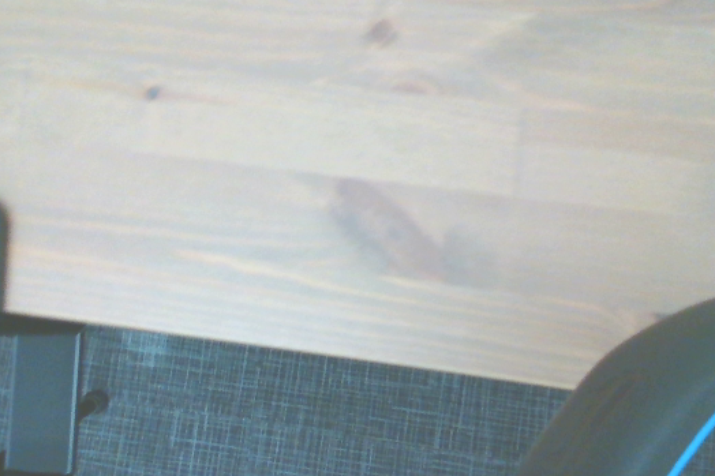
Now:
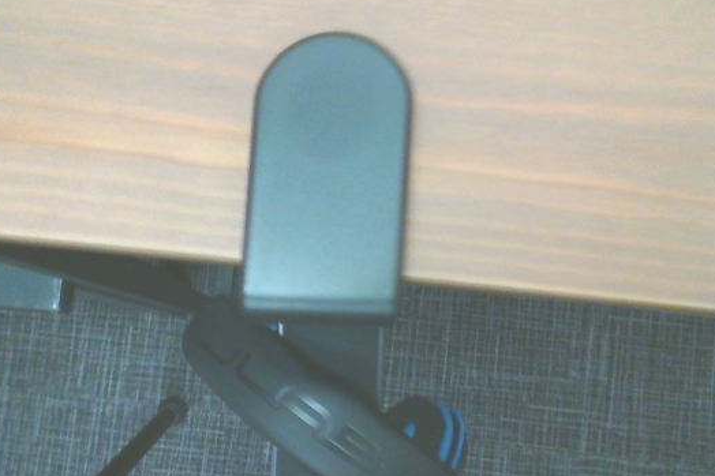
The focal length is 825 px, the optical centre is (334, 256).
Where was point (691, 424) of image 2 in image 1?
[527, 423]
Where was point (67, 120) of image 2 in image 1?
out of view
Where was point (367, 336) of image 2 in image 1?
[65, 342]
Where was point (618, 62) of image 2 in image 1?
[115, 202]
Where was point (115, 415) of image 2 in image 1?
hidden
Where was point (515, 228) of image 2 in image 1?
[61, 287]
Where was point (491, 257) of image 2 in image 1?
[48, 302]
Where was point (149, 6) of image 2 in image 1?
out of view
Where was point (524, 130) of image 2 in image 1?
[67, 236]
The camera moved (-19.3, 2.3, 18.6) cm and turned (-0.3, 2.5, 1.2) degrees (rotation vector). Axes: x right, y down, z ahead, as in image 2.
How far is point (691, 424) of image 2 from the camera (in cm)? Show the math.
Match in image 1: (527, 423)
Lens distortion: small
With the camera's turn undone = (527, 423) rotated by (0.3, -2.5, -1.2) degrees = (493, 413)
Shift in x = 493 - 691 = -198 px
Pixels from centre = 493 - 334 = 159 px
Depth = (focal length * move right - pixels from centre * move ahead) / shift = (825 * (-19.3) - 159 * 18.6) / (-198) = (-15922.5 - 2957.4) / (-198) = -18879.9 / (-198) = 95.4 cm
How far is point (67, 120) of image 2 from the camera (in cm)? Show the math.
Match in image 1: out of view, so can't triangulate
Estimated depth ~ 21.2 cm
